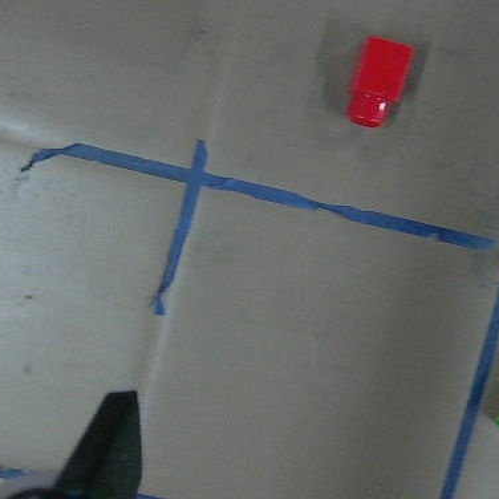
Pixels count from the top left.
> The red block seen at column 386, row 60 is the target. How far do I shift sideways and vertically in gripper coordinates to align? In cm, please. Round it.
right: 6 cm, up: 11 cm
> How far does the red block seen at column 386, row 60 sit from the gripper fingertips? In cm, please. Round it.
roughly 28 cm
